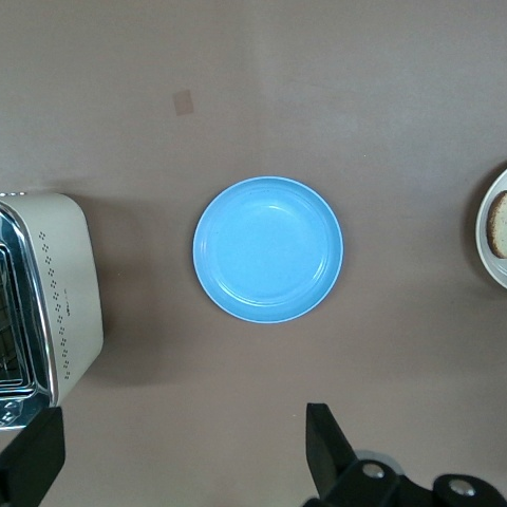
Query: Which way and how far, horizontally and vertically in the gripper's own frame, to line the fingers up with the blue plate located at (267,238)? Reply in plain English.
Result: Aligning the claw with the blue plate located at (267,238) in the end effector's frame takes 0.083 m to the right and 0.055 m up.
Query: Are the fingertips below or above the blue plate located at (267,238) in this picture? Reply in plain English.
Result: The fingertips appear below the blue plate located at (267,238) in the picture.
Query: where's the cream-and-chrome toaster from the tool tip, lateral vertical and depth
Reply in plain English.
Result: It needs 0.183 m to the left, 0.049 m up and 0.236 m forward.
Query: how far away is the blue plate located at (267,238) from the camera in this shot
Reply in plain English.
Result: Roughly 0.554 m from the viewpoint.
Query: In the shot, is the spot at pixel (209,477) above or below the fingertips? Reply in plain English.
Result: The spot at pixel (209,477) appears below the fingertips in the shot.
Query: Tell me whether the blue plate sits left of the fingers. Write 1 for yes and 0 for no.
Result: 0
